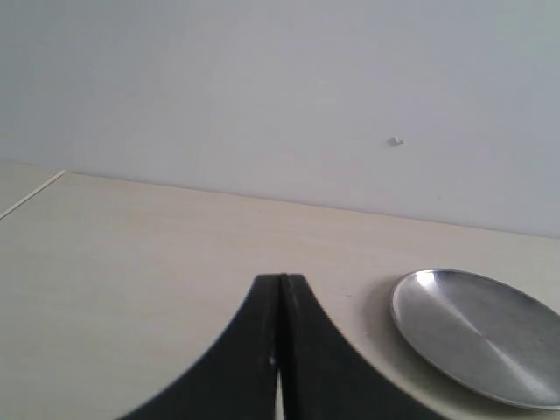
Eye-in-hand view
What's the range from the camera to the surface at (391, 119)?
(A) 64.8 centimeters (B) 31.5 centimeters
(A) 64.8 centimeters
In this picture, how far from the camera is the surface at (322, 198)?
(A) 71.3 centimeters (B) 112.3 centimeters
(A) 71.3 centimeters
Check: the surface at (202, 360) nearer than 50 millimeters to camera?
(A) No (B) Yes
(A) No
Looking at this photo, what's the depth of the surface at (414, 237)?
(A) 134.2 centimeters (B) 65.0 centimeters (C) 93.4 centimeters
(B) 65.0 centimeters
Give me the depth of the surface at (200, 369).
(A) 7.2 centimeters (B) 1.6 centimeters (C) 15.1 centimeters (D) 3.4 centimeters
(A) 7.2 centimeters
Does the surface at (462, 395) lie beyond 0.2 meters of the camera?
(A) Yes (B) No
(A) Yes
